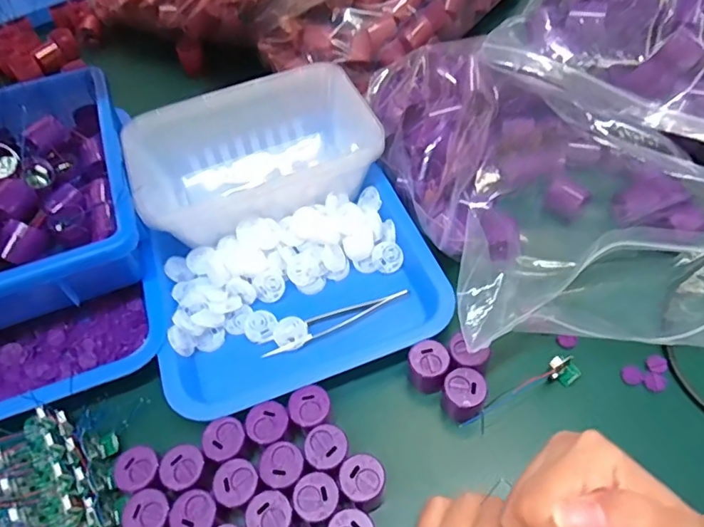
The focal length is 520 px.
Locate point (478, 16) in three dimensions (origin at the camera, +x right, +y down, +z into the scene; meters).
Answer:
(0.153, -0.299, 0.629)

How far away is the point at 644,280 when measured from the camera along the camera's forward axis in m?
0.415

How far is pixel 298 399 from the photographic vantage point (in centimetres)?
35.6

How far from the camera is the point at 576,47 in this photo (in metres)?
0.437

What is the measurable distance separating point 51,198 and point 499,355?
15.14 inches

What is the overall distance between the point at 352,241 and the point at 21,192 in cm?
26.8

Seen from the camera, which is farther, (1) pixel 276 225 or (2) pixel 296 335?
(1) pixel 276 225

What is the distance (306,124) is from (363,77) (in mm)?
82

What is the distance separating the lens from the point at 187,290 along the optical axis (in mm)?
428

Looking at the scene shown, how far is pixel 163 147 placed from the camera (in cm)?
49.2

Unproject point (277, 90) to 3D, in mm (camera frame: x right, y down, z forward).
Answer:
(-72, -168, 505)

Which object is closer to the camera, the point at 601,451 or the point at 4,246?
the point at 601,451

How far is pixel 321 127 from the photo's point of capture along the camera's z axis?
53.2 cm

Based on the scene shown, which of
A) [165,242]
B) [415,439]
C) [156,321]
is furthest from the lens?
[165,242]

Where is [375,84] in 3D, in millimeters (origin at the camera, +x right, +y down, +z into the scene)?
(23, -174, 505)

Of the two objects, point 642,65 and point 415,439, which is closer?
point 415,439

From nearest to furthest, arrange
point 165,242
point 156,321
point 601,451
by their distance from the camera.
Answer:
point 601,451
point 156,321
point 165,242

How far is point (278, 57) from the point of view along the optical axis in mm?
552

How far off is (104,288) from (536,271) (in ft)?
1.126

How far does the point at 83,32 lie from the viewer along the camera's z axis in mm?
697

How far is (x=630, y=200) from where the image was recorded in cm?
44.6

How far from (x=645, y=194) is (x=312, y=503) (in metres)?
0.368

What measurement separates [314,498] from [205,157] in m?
0.342
